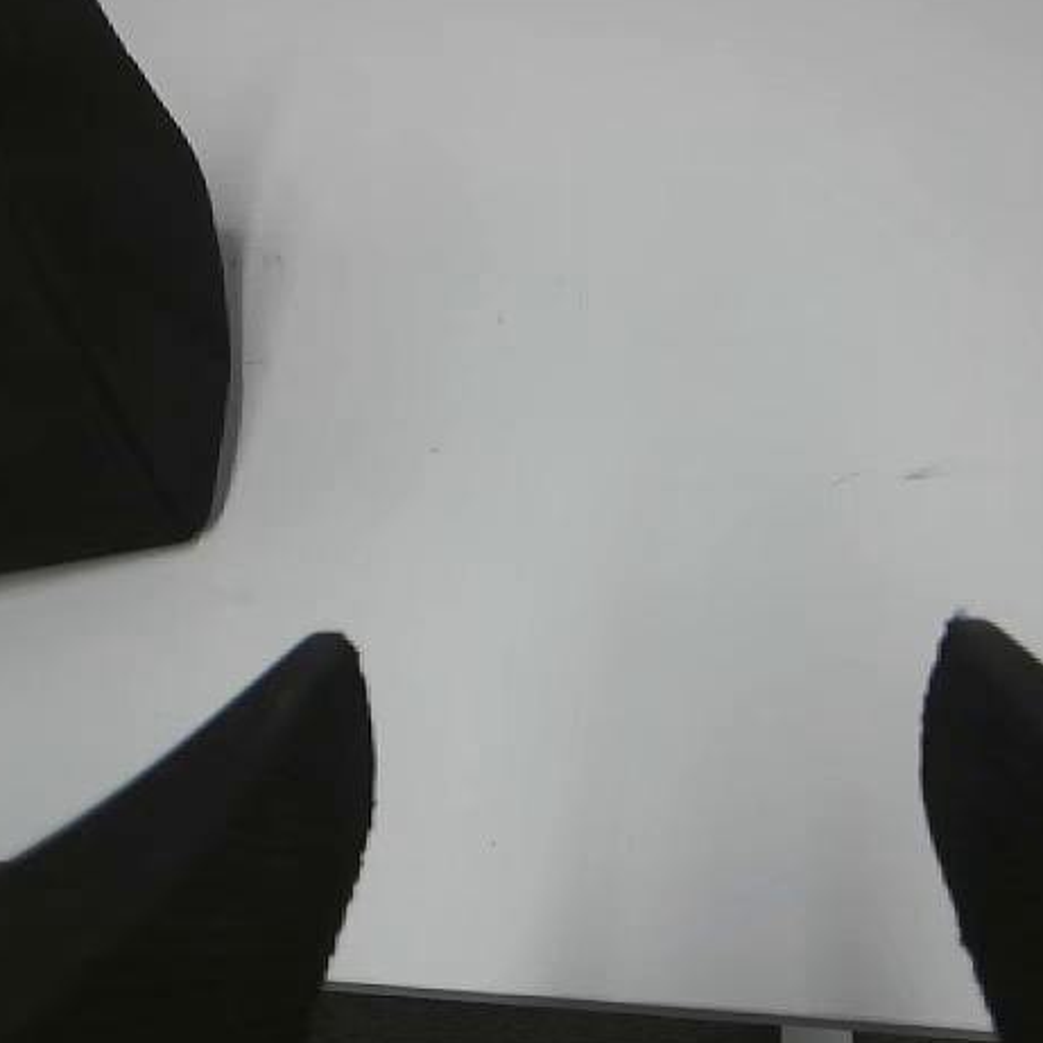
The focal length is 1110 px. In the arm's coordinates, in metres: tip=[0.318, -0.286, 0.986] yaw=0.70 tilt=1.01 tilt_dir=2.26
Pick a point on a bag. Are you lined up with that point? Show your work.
Bag: at (64, 302)
Spot straight below the gripper: (631, 1017)
Offset right in the picture ≈ -0.147 m
Offset up in the picture ≈ 0.155 m
Picture right, in the arm's axes = (cos(yaw), sin(yaw)) = (cos(0.70), sin(0.70)) = (0.765, 0.644)
Picture up, in the arm's axes = (-sin(yaw), cos(yaw)) = (-0.644, 0.765)
Move = offset right × picture right + offset up × picture up = -0.147 × (0.765, 0.644) + 0.155 × (-0.644, 0.765) = (-0.212, 0.024) m
Goal = tip + move = (0.318, -0.286) + (-0.212, 0.024) = (0.106, -0.262) m
Distance to move = √((-0.212)² + 0.024²) = 0.213 m
Lined up (within 0.02 m)? 0.213 ≥ 0.02, so no
